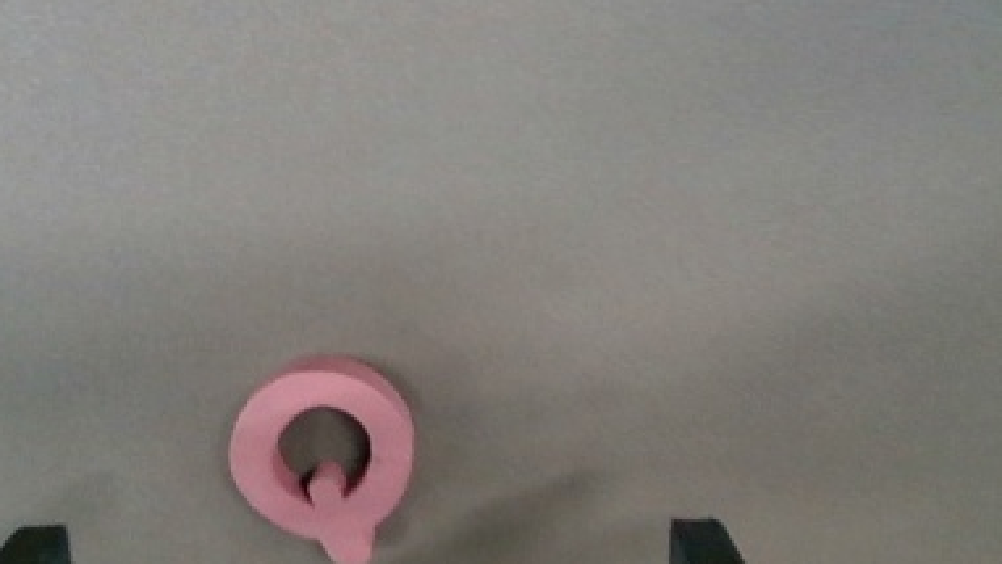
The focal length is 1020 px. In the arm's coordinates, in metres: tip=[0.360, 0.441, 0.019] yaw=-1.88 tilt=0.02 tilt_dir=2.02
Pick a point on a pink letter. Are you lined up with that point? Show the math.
Pink letter: at (323, 452)
Where the gripper would land: (380, 488)
Offset right in the image ≈ -0.011 m
Offset up in the image ≈ 0.005 m
Image right, in the arm's axes = (cos(yaw), sin(yaw)) = (cos(-1.88), sin(-1.88)) = (-0.304, -0.953)
Image up, in the arm's axes = (-sin(yaw), cos(yaw)) = (0.953, -0.304)
Move = offset right · image right + offset up · image up = -0.011 · (-0.304, -0.953) + 0.005 · (0.953, -0.304) = (0.008, 0.009) m
New position = tip + move = (0.360, 0.441) + (0.008, 0.009) = (0.368, 0.450) m
Length of the move = √(0.008² + 0.009²) = 0.012 m
Lined up (within 0.02 m)? 0.012 < 0.02, so yes
